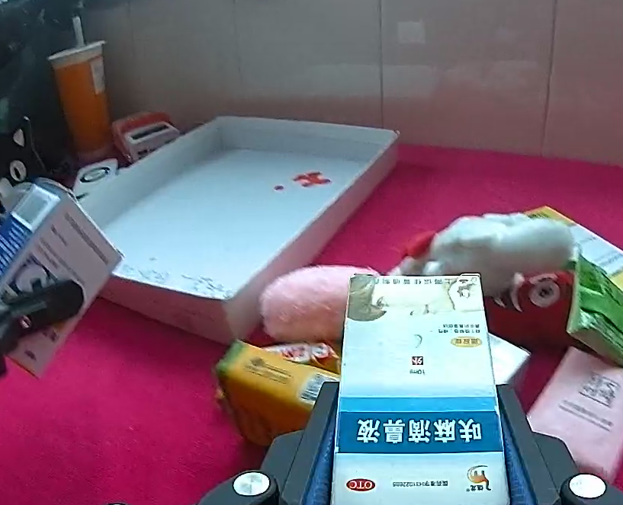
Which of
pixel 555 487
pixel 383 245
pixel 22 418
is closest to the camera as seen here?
pixel 555 487

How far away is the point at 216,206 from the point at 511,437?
1.351ft

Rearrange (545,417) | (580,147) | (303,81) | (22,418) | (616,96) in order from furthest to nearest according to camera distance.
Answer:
(303,81) → (580,147) → (616,96) → (22,418) → (545,417)

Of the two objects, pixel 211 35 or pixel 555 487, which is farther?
pixel 211 35

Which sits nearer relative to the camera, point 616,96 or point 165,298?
point 165,298

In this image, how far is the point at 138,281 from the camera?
0.304 meters

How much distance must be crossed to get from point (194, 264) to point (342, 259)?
0.400ft

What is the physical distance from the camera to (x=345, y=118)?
0.579 m

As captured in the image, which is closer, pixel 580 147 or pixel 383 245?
pixel 383 245

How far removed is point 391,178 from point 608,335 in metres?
0.316

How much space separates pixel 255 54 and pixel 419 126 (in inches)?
9.31

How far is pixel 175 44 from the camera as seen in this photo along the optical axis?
61.6 cm

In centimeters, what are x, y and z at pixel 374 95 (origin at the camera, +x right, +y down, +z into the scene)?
(7.0, -19.2, 54.8)

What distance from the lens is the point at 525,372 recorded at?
0.242 metres

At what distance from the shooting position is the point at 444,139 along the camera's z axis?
21.29 inches

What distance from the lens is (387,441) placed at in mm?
92

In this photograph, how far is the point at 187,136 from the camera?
553 millimetres

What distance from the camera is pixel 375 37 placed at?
509 millimetres

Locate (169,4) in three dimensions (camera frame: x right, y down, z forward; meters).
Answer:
(-0.219, -0.348, 0.585)

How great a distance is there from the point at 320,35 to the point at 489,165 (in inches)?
10.21

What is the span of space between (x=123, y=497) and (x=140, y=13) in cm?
64.2

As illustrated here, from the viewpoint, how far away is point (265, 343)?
29.6 cm

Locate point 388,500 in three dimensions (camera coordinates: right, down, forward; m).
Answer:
(0.013, 0.049, 0.083)
